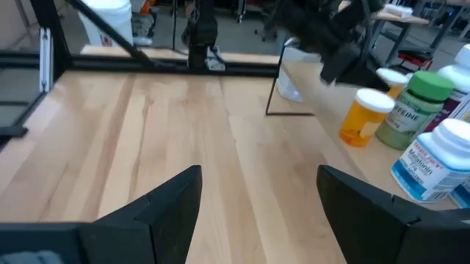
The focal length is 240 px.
Query: Which half of the photo should I crop off to keep the white ribbed cap near x=372, y=99, right or left?
Result: left
Query: From the camera's perspective, if the gripper moves sideways to knock the bottle near x=431, y=168 aside, is the gripper side farthest from the bottle near x=431, y=168 its right or left?
Result: left
Query: To tow the white ribbed cap near x=372, y=99 toward the nearer side edge of the picture, do you pull it left?
Result: no
Query: Which half of a non-mirrored copy of this photo contains the bottle near x=431, y=168, right or left?
Result: right
